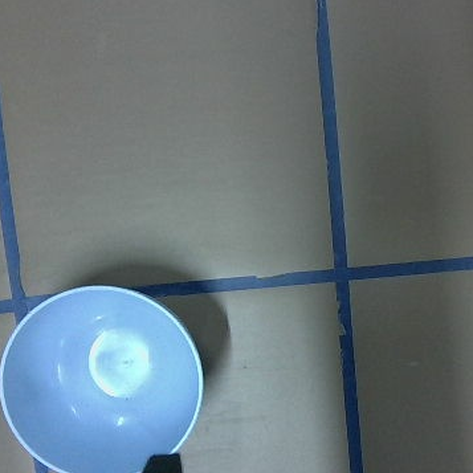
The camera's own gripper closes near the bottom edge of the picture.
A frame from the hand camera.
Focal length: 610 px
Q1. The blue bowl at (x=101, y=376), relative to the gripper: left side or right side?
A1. Left

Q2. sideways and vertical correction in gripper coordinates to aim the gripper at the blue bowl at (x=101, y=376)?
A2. Left by 18.1 cm, down by 7.9 cm

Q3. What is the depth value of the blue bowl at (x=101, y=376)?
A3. 47.0 cm

